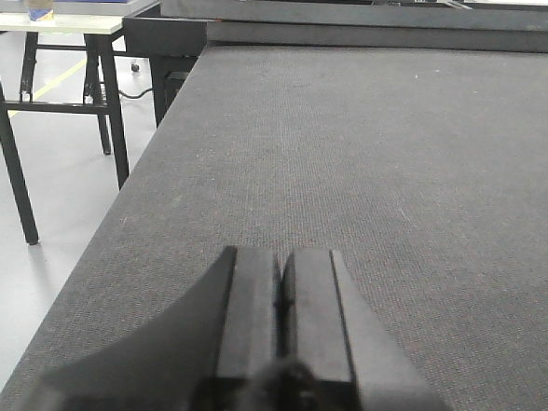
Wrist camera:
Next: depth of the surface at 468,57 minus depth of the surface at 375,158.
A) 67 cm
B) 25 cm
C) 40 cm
C
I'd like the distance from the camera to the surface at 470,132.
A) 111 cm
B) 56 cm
B
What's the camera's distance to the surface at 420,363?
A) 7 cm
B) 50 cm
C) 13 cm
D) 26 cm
D
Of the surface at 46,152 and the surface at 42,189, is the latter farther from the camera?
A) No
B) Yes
A
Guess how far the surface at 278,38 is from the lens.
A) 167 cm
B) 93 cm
B
